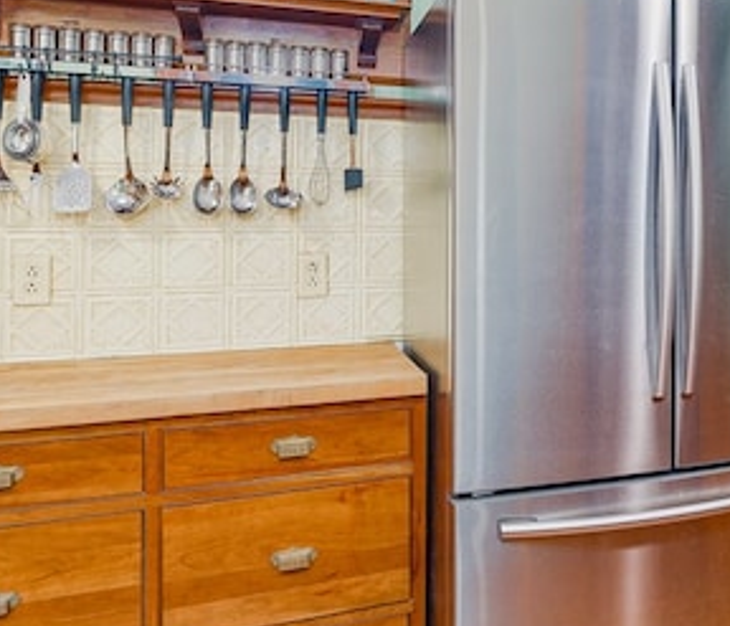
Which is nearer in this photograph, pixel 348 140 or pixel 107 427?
pixel 107 427

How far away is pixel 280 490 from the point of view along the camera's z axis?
1801mm

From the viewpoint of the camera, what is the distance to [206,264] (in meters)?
2.28

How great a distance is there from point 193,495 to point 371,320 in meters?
0.77

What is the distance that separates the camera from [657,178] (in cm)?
160

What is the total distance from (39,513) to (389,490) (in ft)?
2.22

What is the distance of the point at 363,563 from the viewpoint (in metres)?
1.85

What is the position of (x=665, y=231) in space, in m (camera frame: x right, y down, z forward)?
(0.64, -0.17, 1.60)

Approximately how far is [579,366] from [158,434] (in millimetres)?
867

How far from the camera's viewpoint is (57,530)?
1740mm

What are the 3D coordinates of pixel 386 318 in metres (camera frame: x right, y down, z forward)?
(0.08, 0.01, 2.36)

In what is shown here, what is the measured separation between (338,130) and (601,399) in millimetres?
1125

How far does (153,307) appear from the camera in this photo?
226 centimetres

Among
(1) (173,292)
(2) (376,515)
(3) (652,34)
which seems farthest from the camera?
(1) (173,292)

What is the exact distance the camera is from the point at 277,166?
2287 mm

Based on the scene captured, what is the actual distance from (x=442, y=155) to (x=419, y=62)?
0.44m

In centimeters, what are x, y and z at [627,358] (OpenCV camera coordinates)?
(56, 10, 164)

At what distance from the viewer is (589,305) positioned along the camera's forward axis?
1.62 metres

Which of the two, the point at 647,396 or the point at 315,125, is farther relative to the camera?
the point at 315,125

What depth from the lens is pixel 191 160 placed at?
226cm

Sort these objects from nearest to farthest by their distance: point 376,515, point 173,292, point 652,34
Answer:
point 652,34 < point 376,515 < point 173,292

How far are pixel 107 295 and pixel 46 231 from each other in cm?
21
